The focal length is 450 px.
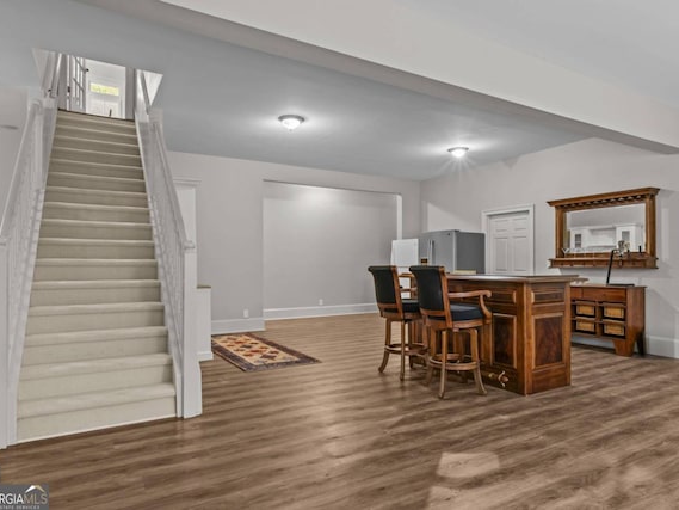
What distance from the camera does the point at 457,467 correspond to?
2.37m

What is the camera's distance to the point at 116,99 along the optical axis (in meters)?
10.3

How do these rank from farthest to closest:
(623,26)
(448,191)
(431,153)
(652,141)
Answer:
(448,191) > (431,153) > (652,141) > (623,26)

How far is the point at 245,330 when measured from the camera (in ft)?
23.8

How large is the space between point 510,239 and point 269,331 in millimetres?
4247

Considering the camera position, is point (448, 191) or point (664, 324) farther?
point (448, 191)

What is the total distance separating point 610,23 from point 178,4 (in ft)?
9.57

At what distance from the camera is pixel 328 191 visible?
31.3 ft

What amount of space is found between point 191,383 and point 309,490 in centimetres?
142

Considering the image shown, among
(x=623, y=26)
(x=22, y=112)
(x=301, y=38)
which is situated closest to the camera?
(x=301, y=38)

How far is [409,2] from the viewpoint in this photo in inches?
116

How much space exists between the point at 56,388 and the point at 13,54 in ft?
9.52

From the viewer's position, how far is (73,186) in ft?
16.0

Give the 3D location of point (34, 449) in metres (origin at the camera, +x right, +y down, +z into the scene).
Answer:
(-1.80, 1.15, 2.69)

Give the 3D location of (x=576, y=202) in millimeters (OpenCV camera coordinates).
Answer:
(3337, -738, 6140)

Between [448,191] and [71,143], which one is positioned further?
[448,191]

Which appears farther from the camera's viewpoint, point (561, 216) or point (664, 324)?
point (561, 216)

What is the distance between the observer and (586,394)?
366cm

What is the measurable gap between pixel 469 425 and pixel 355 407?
86 cm

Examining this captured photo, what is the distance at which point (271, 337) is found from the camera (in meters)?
6.66

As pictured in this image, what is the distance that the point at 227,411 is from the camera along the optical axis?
10.9ft

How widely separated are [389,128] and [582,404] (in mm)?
3787

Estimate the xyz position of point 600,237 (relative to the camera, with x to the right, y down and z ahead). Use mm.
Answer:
(3525, -242, 5883)
